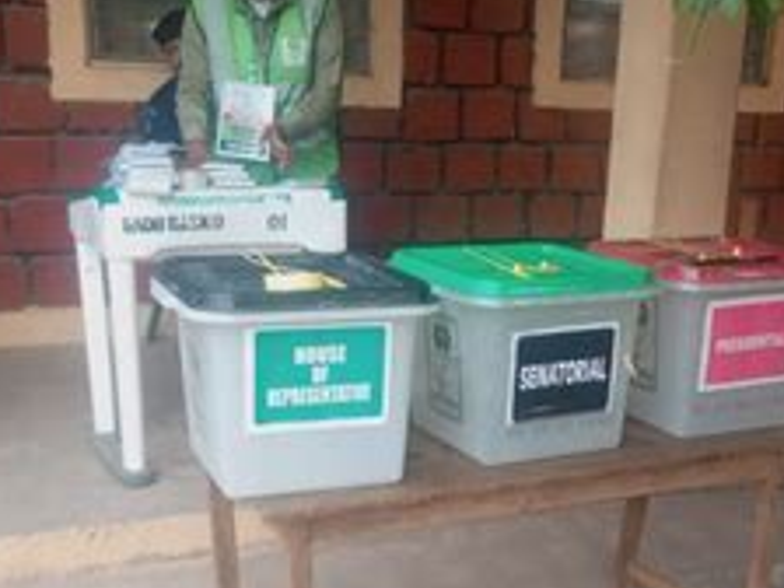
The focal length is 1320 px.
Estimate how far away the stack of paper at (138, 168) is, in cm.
343.0
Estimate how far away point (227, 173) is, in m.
3.580
